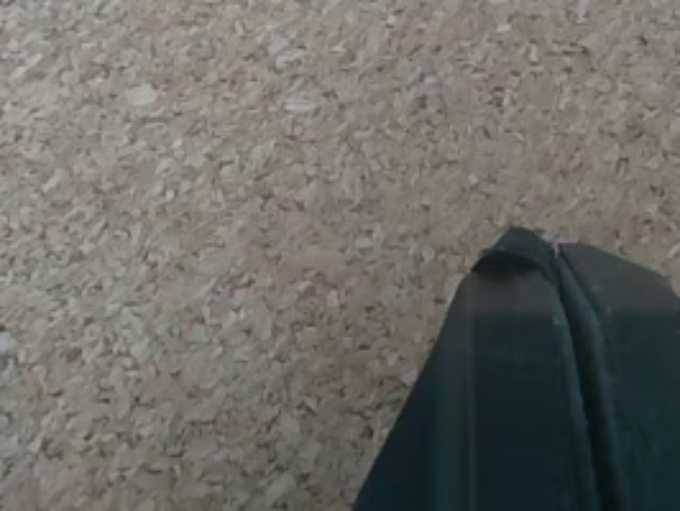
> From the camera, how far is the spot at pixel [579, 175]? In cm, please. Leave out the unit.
10.9
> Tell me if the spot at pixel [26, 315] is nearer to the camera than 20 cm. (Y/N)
Y
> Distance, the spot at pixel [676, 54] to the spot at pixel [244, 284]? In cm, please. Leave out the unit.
5.7
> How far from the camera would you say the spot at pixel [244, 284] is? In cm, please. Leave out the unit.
10.8
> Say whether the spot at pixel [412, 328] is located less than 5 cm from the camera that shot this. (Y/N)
N
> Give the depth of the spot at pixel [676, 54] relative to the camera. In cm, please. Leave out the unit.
11.5
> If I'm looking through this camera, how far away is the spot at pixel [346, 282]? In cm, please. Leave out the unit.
10.7
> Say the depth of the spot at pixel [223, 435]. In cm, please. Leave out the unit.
10.0
